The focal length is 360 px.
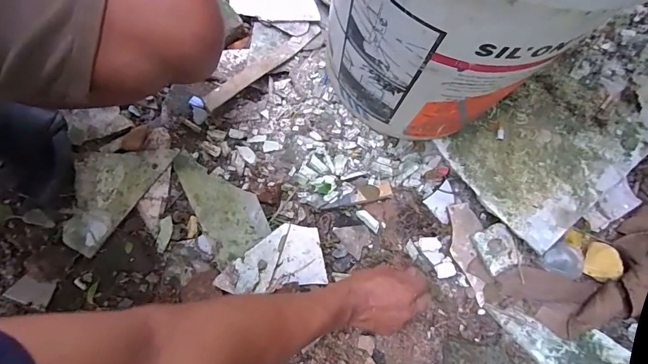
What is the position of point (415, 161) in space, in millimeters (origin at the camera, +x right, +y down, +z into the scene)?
(138, -31, 542)

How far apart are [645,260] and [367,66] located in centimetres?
48.1

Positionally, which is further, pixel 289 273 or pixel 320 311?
pixel 289 273

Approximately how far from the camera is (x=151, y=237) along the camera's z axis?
0.513m

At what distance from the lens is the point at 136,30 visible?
295mm

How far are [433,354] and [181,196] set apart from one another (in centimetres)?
41.3

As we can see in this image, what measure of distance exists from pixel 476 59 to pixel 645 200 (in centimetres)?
44.1

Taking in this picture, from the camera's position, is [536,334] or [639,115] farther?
[639,115]

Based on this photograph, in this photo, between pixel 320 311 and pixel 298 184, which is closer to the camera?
pixel 320 311

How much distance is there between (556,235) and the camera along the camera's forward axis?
50.5cm

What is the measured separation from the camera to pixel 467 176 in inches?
20.63

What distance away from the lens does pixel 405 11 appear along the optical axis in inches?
11.85

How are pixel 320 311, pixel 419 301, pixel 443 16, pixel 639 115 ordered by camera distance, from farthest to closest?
pixel 639 115
pixel 419 301
pixel 320 311
pixel 443 16

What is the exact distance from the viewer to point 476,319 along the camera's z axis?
0.496m

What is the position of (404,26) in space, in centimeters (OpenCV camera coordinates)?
(7.1, -13.7, 31.6)

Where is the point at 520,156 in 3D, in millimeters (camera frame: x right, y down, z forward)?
(294, -39, 540)

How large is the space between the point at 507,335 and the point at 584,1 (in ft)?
1.370

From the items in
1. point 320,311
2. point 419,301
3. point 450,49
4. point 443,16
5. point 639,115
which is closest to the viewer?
point 443,16

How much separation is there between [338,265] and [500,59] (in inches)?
12.68

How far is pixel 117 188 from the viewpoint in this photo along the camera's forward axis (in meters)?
0.506

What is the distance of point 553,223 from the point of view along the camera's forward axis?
1.673ft

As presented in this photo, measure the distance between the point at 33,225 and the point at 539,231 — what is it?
0.709 metres

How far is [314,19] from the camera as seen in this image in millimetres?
595
